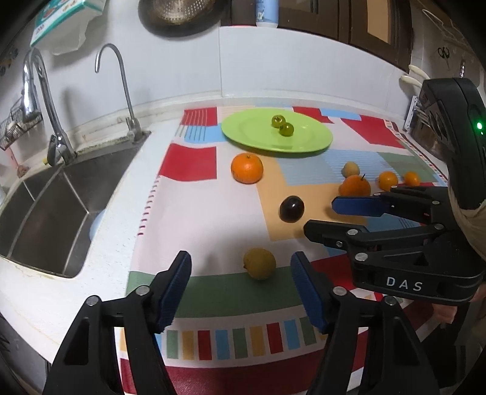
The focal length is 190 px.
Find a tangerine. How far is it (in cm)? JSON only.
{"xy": [247, 166], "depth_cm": 22.0}
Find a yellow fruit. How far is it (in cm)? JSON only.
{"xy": [258, 261], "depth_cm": 14.0}
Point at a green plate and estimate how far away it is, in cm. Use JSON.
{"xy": [250, 128], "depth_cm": 35.2}
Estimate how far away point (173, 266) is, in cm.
9.1
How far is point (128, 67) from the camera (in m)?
0.321
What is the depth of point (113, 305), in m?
0.061
